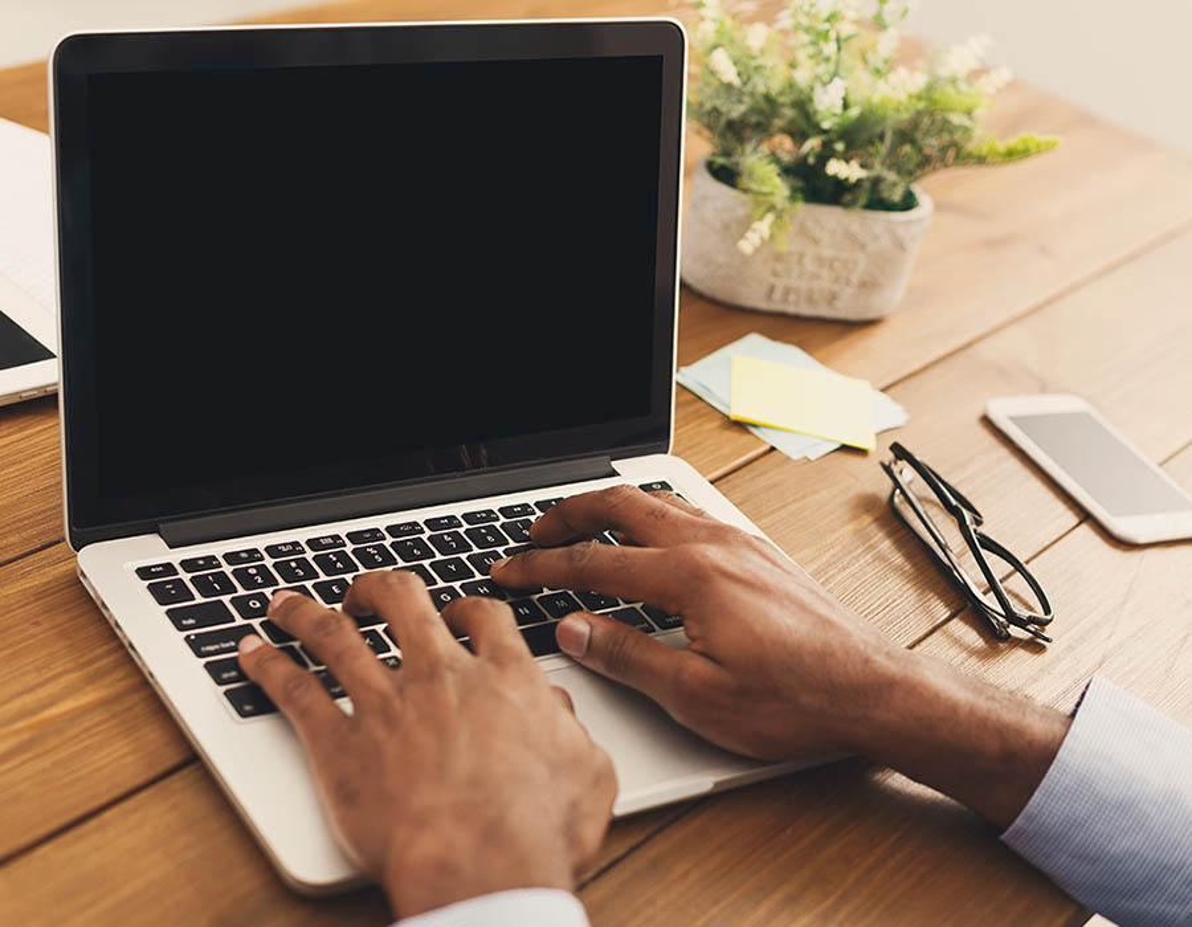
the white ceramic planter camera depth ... 109.6 centimeters.
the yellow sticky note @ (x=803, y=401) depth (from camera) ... 102.8 centimeters.
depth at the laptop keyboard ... 79.2 centimeters.
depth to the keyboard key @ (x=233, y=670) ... 73.2 centimeters.
